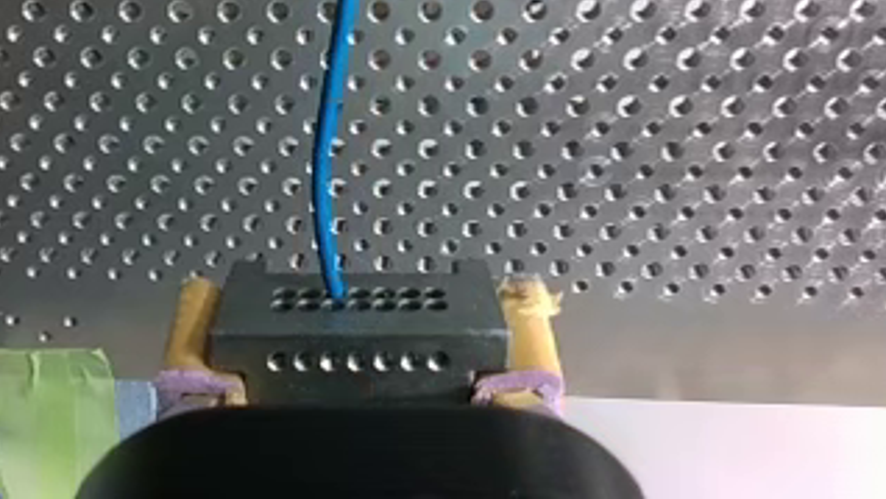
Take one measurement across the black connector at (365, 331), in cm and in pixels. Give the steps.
Actual span ≈ 4.2 cm
Edge pixels: (210, 334), (502, 330)
Span in pixels = √((502 − 210)² + (334 − 330)²) = 292 px
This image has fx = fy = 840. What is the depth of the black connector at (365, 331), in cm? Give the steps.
Depth = focal length × actual span ÷ span in pixels = 840 × 4.2 ÷ 292 = 12.1 cm
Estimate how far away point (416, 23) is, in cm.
32.8
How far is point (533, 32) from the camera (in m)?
0.325
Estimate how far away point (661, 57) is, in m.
0.325
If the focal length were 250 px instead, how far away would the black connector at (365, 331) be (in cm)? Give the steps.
Depth = focal length × actual span ÷ span in pixels = 250 × 4.2 ÷ 292 = 3.6 cm
